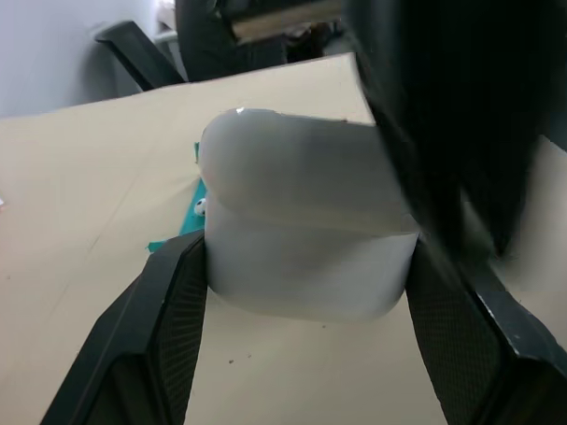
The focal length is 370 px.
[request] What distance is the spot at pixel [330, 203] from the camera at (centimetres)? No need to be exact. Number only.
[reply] 7
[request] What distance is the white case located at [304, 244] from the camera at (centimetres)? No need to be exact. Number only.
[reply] 8
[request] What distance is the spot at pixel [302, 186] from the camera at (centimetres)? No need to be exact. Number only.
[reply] 7
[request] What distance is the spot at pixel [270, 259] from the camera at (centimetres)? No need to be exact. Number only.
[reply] 8
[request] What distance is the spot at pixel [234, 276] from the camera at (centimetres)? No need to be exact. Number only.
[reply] 9
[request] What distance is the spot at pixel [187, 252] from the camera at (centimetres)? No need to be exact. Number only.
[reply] 8
